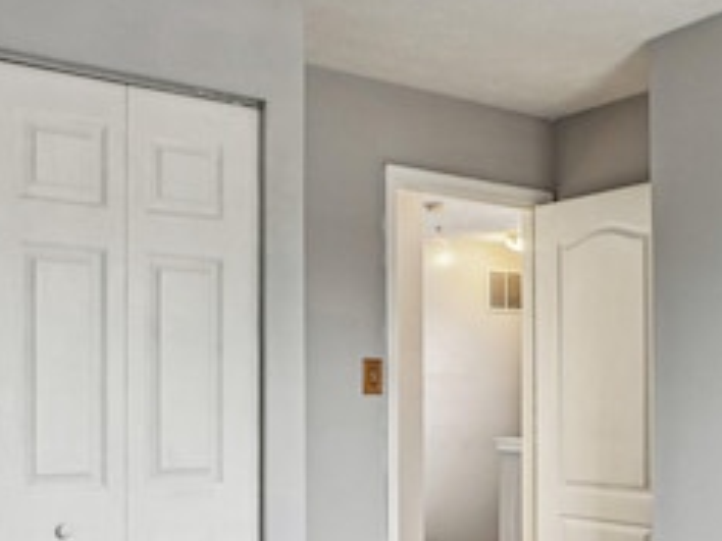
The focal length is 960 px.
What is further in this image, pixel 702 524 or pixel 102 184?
pixel 702 524

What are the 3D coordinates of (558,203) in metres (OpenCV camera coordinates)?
(0.88, -0.28, 4.26)

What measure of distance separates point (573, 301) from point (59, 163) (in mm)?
2291

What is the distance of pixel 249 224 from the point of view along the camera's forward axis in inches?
110

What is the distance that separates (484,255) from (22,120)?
5.35 m

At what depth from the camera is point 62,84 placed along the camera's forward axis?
8.48 ft

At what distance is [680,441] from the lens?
3.19 metres

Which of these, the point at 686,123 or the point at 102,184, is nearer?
the point at 102,184

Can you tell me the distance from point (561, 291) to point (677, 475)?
3.77 ft

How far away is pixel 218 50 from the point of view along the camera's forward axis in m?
2.78

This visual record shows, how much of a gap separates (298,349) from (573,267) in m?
1.71

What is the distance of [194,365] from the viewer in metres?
2.63

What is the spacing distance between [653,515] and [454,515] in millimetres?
3943

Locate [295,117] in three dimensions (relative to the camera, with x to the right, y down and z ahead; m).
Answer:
(-0.18, -0.42, 2.89)

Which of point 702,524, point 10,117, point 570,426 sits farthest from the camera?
point 570,426

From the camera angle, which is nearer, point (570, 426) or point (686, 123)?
point (686, 123)

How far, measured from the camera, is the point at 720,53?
324 centimetres

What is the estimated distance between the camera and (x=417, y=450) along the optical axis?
16.3 feet

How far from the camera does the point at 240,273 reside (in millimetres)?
2736

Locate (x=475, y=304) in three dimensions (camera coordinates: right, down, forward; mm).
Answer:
(905, 285, 7434)

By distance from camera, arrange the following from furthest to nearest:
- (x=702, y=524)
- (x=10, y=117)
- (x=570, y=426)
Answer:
(x=570, y=426) > (x=702, y=524) > (x=10, y=117)

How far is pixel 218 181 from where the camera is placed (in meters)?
2.75

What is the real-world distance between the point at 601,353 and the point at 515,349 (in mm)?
3654
